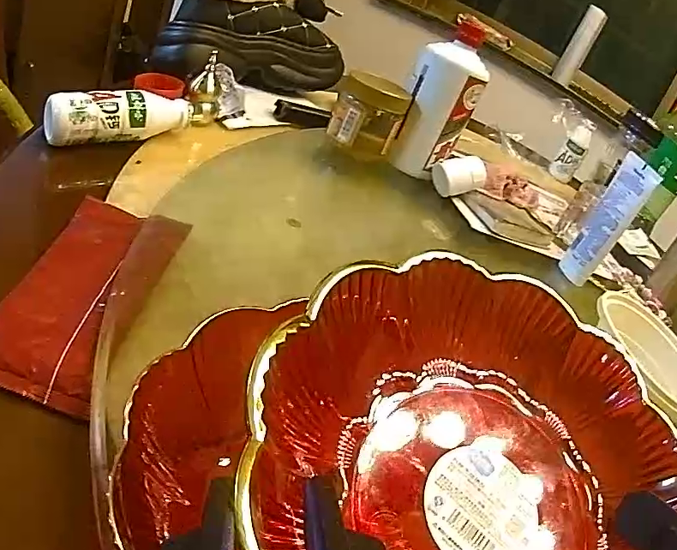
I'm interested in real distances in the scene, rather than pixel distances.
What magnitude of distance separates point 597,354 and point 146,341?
0.235 metres

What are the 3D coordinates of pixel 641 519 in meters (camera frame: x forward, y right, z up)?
(0.146, 0.107, -0.078)

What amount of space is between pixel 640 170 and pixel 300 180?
363 millimetres

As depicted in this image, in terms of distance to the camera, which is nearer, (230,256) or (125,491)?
(125,491)

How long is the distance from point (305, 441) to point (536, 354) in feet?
0.328

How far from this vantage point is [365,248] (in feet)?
1.483

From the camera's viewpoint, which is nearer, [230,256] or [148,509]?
[148,509]

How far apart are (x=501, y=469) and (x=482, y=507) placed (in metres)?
0.018

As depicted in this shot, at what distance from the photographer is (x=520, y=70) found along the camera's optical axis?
160.2cm

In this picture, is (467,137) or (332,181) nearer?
(332,181)

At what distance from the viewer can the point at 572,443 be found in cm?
18.3

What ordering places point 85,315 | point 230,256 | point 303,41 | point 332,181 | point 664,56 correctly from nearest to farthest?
point 85,315, point 230,256, point 332,181, point 303,41, point 664,56

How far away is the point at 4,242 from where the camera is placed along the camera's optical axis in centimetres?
32.0

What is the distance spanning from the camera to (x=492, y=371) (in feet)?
0.615

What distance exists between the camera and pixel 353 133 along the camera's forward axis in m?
0.541

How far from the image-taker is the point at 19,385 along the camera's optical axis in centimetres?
23.6

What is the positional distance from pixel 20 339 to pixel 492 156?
2.638ft

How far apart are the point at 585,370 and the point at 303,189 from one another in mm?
341

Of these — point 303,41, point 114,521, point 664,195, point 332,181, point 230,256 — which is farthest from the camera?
point 664,195

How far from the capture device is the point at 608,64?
5.242 ft

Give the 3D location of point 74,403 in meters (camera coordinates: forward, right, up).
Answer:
(0.242, -0.136, -0.064)

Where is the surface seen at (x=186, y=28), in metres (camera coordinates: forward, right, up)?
(0.578, -0.173, 0.306)

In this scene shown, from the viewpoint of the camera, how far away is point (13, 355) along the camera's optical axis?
0.795ft
